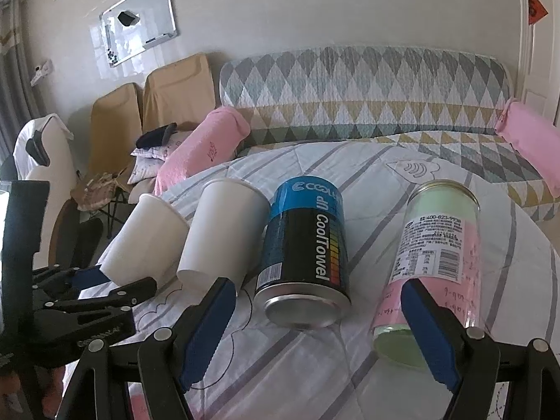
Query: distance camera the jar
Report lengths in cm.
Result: ~13.6 cm
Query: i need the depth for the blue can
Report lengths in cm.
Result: ~15.4 cm
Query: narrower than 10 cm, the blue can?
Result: yes
